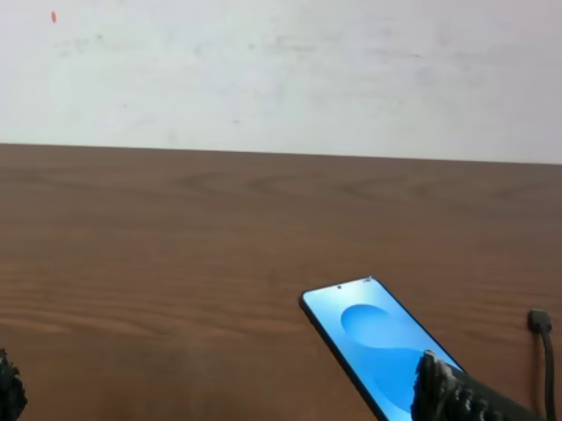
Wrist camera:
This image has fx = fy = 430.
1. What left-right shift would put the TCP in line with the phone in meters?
0.115 m right
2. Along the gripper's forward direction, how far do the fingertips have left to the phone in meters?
~0.176 m
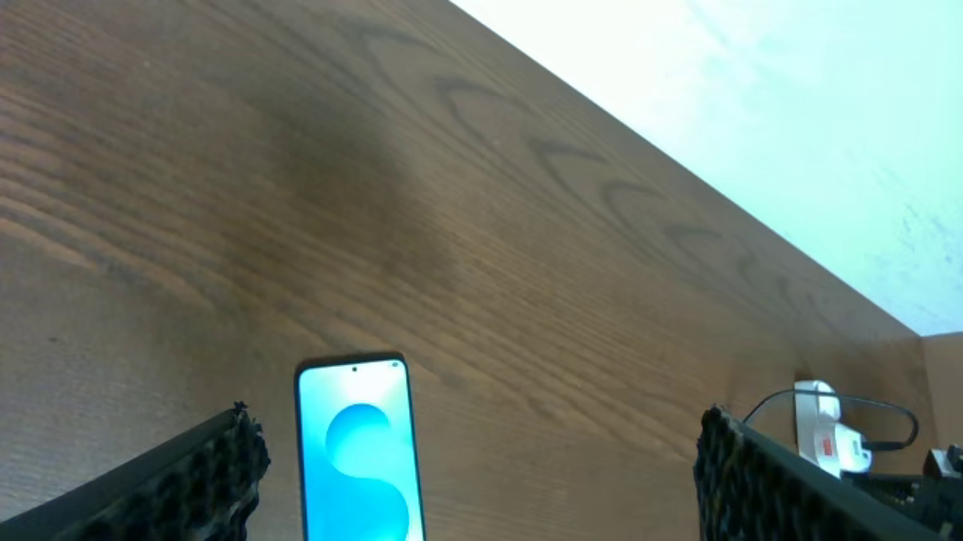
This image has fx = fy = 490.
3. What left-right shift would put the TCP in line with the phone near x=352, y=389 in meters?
0.087 m left
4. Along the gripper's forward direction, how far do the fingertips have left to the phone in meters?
~0.182 m
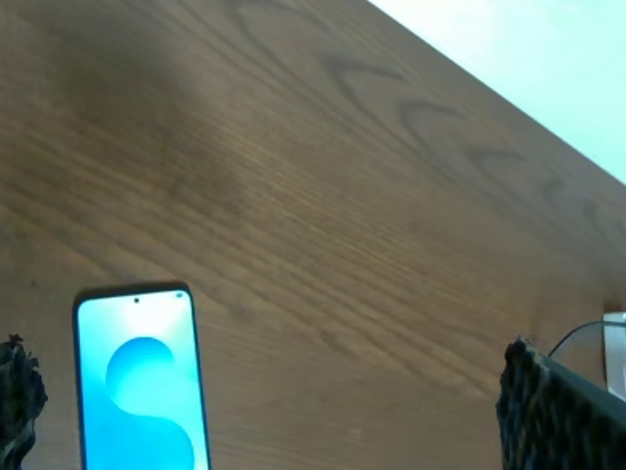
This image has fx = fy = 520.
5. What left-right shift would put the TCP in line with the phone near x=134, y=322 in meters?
0.087 m left
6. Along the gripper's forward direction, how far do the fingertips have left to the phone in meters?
~0.182 m
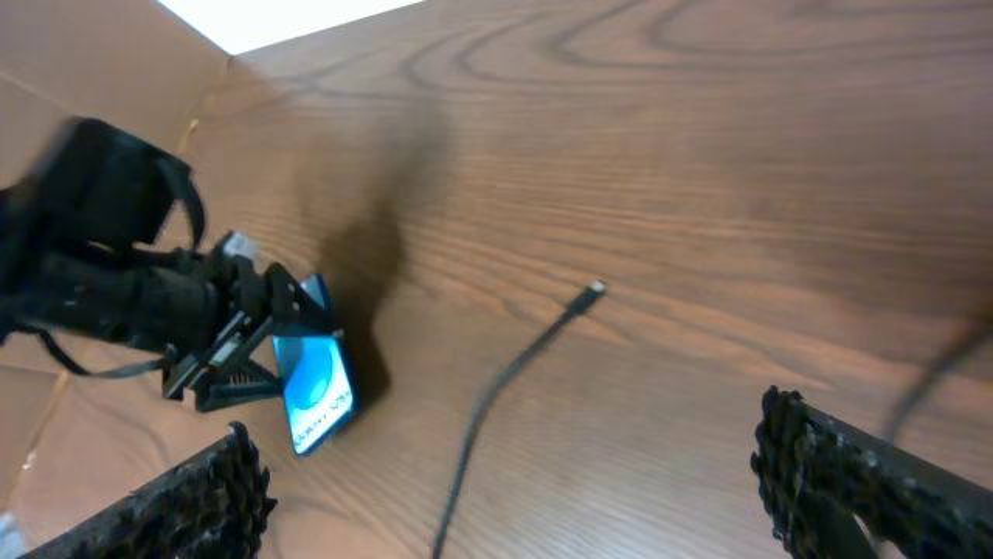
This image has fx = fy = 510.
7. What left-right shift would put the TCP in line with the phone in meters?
0.153 m left
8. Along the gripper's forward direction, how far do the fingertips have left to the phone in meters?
~0.285 m
